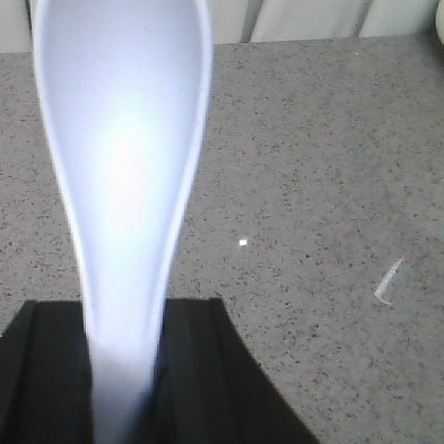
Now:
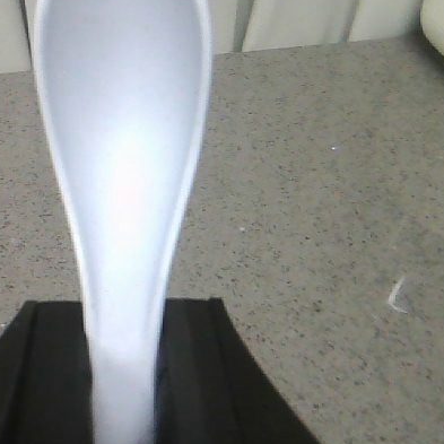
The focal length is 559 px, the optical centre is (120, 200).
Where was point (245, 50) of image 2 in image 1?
[254, 40]
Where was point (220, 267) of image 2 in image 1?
[219, 283]
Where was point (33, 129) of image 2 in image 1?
[33, 119]
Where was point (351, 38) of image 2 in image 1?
[363, 34]
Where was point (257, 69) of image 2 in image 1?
[265, 63]
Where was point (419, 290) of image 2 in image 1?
[414, 318]
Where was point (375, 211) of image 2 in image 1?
[376, 230]
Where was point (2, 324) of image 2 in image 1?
out of view
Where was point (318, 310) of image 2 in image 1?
[314, 333]
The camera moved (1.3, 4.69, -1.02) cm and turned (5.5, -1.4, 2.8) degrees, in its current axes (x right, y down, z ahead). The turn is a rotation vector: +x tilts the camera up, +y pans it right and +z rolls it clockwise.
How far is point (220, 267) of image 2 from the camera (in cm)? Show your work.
Same point in image 1: (219, 283)
Lens distortion: small
Without the rotation = (219, 283) rotated by (-5.5, 1.4, -2.8) degrees = (241, 334)
Parallax in y = 334 − 267 = 67 px
Pixels from centre = 334 − 200 = 134 px
Depth = (focal length × move down − pixels from centre × move ahead) ÷ parallax = (559 × 4.69 − 134 × (-1.02)) ÷ 67 = (2621.71 − (-136.68)) ÷ 67 = 2758.39 ÷ 67 = 41.2 cm
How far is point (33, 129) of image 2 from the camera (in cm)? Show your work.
Same point in image 1: (33, 119)
Lens distortion: small
Without the rotation = (33, 119) rotated by (-5.5, 1.4, -2.8) degrees = (45, 177)
Parallax in y = 177 − 129 = 48 px
Pixels from centre = 177 − 200 = -23 px
Depth = (focal length × move down − pixels from centre × move ahead) ÷ parallax = (559 × 4.69 − (-23) × (-1.02)) ÷ 48 = (2621.71 − 23.46) ÷ 48 = 2598.25 ÷ 48 = 54.1 cm
